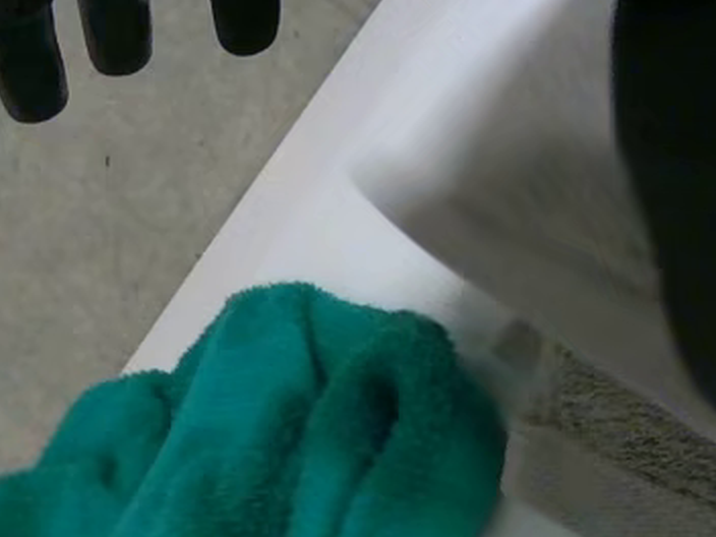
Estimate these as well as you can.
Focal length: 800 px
Can you tell how far point (x=271, y=186) is from the camera?
1: 400mm
2: 566mm
Answer: 2
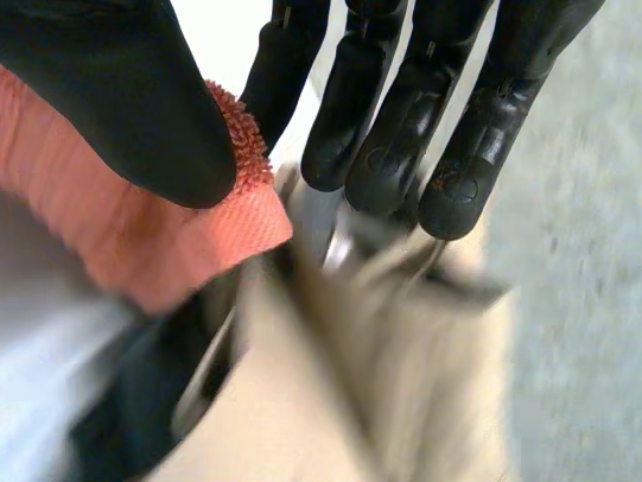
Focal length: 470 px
Can you tell how far point (x=90, y=425) is from the camera?
1: 181mm
2: 582mm
3: 325mm
Answer: 1
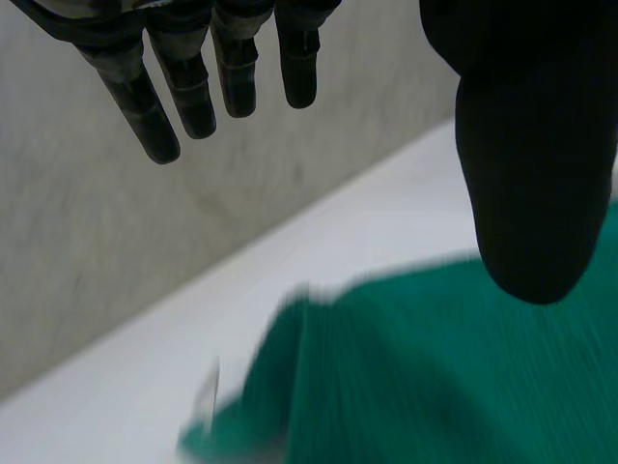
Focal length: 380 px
Can you tell how far point (x=206, y=250) is from the camera?
1: 1614mm
2: 435mm
3: 1043mm
4: 674mm
Answer: 4
